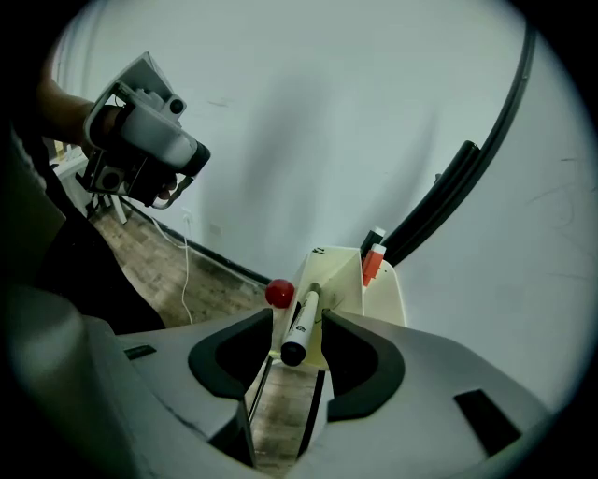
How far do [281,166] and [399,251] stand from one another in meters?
0.492

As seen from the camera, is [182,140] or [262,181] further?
[262,181]

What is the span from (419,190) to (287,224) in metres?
0.582

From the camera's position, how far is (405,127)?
1.084 ft

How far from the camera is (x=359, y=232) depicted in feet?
1.983

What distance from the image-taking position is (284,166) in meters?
0.498

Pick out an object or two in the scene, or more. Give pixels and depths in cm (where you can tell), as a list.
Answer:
- whiteboard marker [304,320]
- cable [187,259]
- cream pen tray [343,273]: 15.8 cm
- red ball [278,294]: 13.2 cm
- red-capped marker [374,264]: 12.7 cm

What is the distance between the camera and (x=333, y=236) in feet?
2.112

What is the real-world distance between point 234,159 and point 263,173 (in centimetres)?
14.2

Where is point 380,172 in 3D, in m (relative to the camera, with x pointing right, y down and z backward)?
(0.293, -0.243, -0.442)

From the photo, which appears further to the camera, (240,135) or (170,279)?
(170,279)

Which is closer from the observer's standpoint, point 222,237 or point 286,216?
point 286,216

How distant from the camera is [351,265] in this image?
152 millimetres

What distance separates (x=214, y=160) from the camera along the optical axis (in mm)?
518

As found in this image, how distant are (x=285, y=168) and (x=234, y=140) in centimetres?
23.7

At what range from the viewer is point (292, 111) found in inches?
14.76

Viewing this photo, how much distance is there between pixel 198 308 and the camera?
2.425 ft

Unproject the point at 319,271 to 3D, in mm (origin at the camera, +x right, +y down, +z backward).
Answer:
(24, 40, -170)
